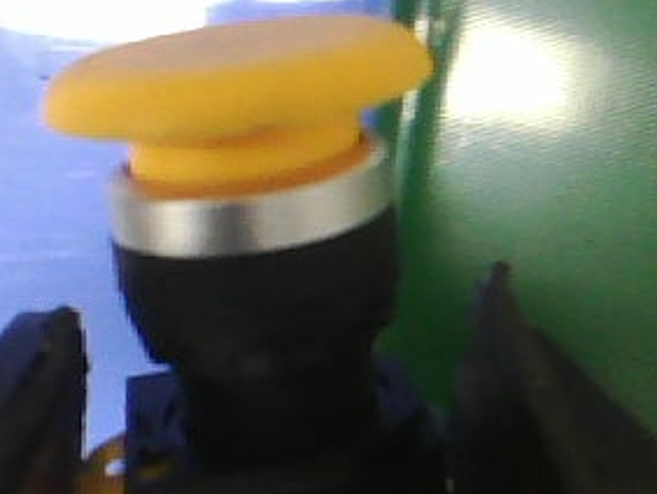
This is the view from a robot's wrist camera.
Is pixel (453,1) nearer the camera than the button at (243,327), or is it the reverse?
the button at (243,327)
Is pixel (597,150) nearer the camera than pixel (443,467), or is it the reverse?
pixel (443,467)
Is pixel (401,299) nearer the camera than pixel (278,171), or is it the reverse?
pixel (278,171)
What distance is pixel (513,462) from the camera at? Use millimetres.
roughly 105 mm
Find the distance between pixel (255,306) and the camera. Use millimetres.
roughly 109 mm
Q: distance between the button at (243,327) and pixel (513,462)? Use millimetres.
roughly 27 mm
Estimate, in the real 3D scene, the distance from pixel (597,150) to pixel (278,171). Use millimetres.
roughly 114 mm
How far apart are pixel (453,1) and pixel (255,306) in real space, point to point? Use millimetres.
roughly 113 mm
